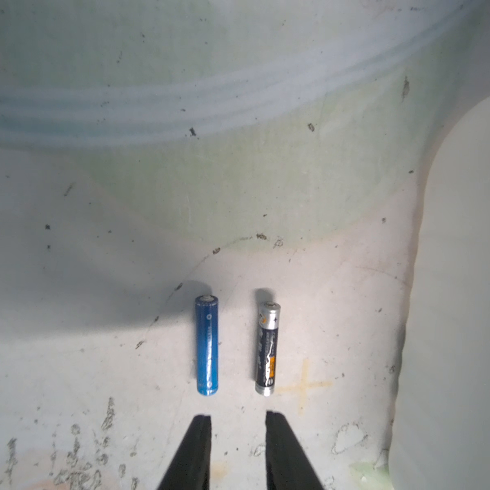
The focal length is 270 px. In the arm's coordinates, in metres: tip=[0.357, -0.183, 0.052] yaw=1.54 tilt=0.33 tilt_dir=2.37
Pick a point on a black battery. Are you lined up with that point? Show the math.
Black battery: at (268, 347)
Where the gripper would land: (221, 350)
Gap right in the image ≈ 0.021 m
Gap up in the image ≈ 0.004 m
Image right, in the arm's axes = (cos(yaw), sin(yaw)) = (cos(1.54), sin(1.54)) = (0.031, 1.000)
Image up, in the arm's axes = (-sin(yaw), cos(yaw)) = (-1.000, 0.031)
Move = gap right × image right + gap up × image up = 0.021 × (0.031, 1.000) + 0.004 × (-1.000, 0.031) = (-0.003, 0.021) m
Goal = tip + move = (0.357, -0.183) + (-0.003, 0.021) = (0.354, -0.162) m
Length of the move = √((-0.003)² + 0.021²) = 0.021 m
Lined up (within 0.02 m)? 0.021 ≥ 0.02, so no
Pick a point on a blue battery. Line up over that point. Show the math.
Blue battery: at (207, 346)
Where the gripper would land: (221, 350)
Gap right in the image ≈ -0.007 m
Gap up in the image ≈ 0.008 m
Image right, in the arm's axes = (cos(yaw), sin(yaw)) = (cos(1.54), sin(1.54)) = (0.031, 1.000)
Image up, in the arm's axes = (-sin(yaw), cos(yaw)) = (-1.000, 0.031)
Move = gap right × image right + gap up × image up = -0.007 × (0.031, 1.000) + 0.008 × (-1.000, 0.031) = (-0.008, -0.007) m
Goal = tip + move = (0.357, -0.183) + (-0.008, -0.007) = (0.349, -0.190) m
Length of the move = √((-0.008)² + (-0.007)²) = 0.011 m
Already lined up (within 0.02 m)? 0.011 < 0.02, so yes
